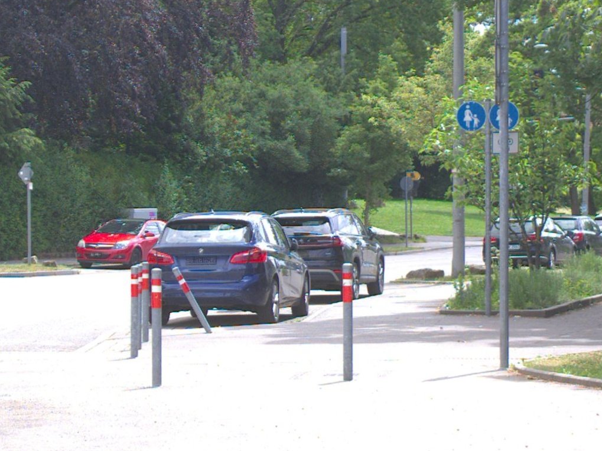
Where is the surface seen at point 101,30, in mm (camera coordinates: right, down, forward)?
(-5983, -5814, 60401)

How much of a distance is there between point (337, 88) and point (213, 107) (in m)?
7.31

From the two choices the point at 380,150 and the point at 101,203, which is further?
the point at 380,150

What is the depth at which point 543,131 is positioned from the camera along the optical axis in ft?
112

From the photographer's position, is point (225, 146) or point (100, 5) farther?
point (225, 146)

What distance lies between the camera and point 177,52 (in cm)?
6175

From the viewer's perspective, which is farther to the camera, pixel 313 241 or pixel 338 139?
pixel 338 139

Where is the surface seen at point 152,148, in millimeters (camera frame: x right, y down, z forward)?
(-5150, -2669, 70286)

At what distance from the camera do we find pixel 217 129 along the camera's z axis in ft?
236

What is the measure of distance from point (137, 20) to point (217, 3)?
1220 centimetres

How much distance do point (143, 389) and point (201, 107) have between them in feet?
181

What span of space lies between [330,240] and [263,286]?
7912 millimetres

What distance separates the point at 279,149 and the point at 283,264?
47985mm

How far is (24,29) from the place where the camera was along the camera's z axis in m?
59.7

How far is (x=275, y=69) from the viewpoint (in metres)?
77.9

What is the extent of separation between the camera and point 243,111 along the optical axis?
76070 millimetres

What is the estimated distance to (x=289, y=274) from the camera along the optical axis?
91.0 ft

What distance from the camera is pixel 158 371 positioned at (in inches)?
733

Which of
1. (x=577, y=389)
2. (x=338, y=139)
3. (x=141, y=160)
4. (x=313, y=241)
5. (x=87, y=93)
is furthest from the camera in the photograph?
(x=338, y=139)

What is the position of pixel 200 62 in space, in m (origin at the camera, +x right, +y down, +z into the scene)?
(-3.39, -5.47, 68.17)

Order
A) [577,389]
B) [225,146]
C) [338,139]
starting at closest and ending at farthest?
1. [577,389]
2. [225,146]
3. [338,139]

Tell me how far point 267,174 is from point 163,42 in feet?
49.2

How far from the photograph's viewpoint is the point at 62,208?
60761 mm
